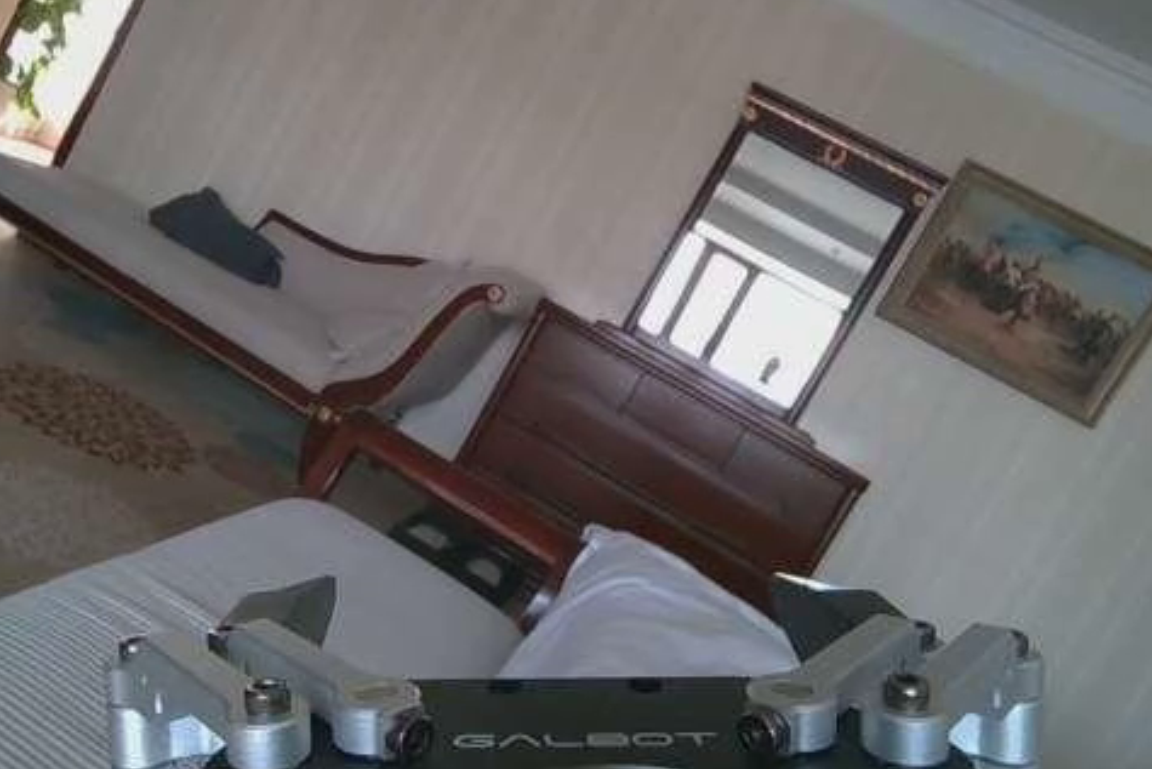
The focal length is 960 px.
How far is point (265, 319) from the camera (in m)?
3.038
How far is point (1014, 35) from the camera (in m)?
3.168
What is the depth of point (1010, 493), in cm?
320.5
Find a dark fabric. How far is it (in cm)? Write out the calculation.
Location: (195, 219)
Edge pixels: (171, 200), (280, 273)
Size in the image = √((280 − 171)² + (273 − 200)²) = 131 px
Real size ≈ 45.5 cm
Distance from the camera = focal length × real size / size in the image = 960 × 45.5 / 131 = 333.4 cm
